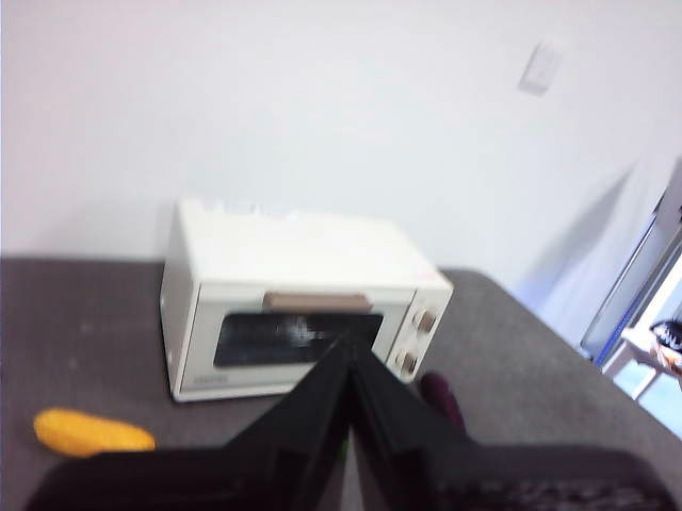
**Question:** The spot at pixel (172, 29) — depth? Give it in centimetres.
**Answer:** About 72.3 centimetres.

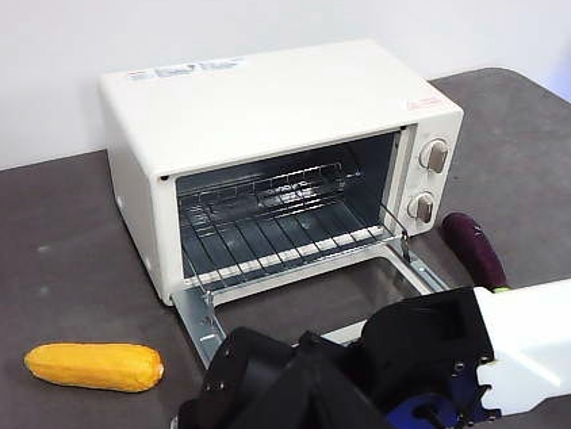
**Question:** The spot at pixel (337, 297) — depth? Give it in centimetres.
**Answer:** About 72.6 centimetres.

